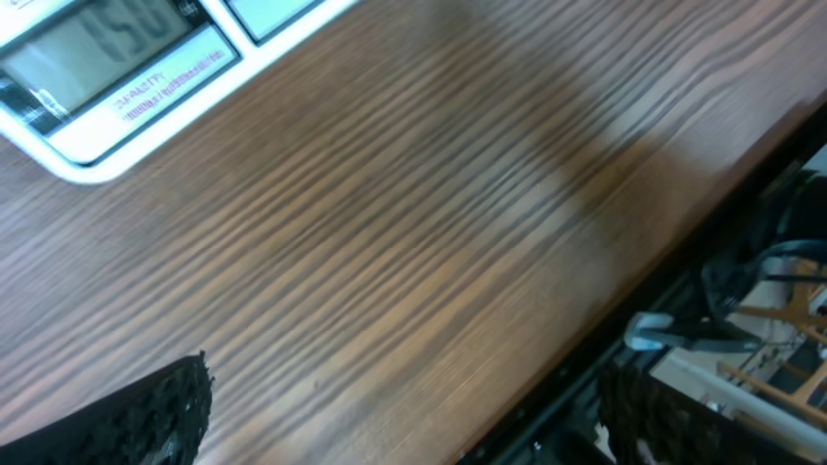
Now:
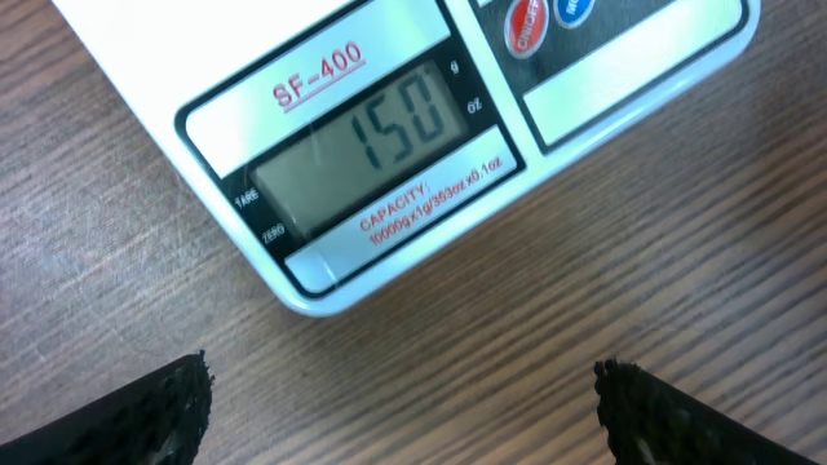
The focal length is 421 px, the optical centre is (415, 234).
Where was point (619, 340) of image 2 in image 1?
[357, 189]
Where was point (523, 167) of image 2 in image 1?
[240, 57]
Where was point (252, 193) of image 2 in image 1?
[6, 80]
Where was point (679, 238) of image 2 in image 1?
[388, 111]
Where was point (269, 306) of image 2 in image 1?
[54, 187]
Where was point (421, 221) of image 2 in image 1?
[164, 102]
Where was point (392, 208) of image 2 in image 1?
[134, 92]
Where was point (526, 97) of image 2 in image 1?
[233, 2]
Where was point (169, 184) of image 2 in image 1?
out of view
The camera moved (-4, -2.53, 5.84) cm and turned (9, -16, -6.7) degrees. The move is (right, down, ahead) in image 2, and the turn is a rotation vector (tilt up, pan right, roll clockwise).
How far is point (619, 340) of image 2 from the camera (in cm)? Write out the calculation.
Match in image 1: (357, 189)
Lens distortion: small
Corrected for the turn = (357, 189) rotated by (-9, 16, 6.7) degrees = (477, 256)
Parallax in x = 477 - 619 = -142 px
Pixels from centre = 477 - 415 = 62 px
Depth = (focal length * move right - pixels from centre * move ahead) / parallax = (421 * (-4) - 62 * 5.84) / (-142) = (-1684 - 362.08) / (-142) = -2046.08 / (-142) = 14.4 cm
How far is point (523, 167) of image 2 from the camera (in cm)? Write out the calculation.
Match in image 1: (240, 57)
Lens distortion: small
Corrected for the turn = (240, 57) rotated by (-9, 16, 6.7) degrees = (387, 129)
Parallax in x = 387 - 523 = -136 px
Pixels from centre = 387 - 415 = -28 px
Depth = (focal length * move right - pixels from centre * move ahead) / parallax = (421 * (-4) - (-28) * 5.84) / (-136) = (-1684 - (-163.52)) / (-136) = -1520.48 / (-136) = 11.2 cm
